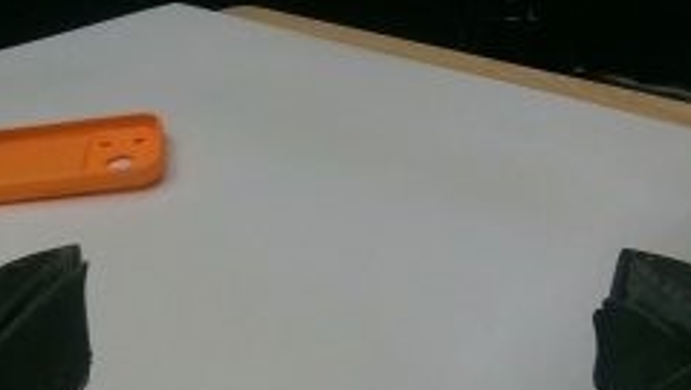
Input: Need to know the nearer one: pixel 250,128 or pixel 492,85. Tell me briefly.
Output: I'd say pixel 250,128.
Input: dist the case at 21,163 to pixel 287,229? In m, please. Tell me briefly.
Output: 0.172 m
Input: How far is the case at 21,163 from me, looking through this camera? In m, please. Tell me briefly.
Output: 0.351 m or so.
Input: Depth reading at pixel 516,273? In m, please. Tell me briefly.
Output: 0.276 m.
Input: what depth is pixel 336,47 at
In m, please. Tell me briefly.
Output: It's roughly 0.542 m from the lens.
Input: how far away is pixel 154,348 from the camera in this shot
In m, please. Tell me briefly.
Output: 0.228 m or so.
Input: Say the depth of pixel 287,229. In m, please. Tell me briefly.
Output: The camera is 0.300 m from pixel 287,229.
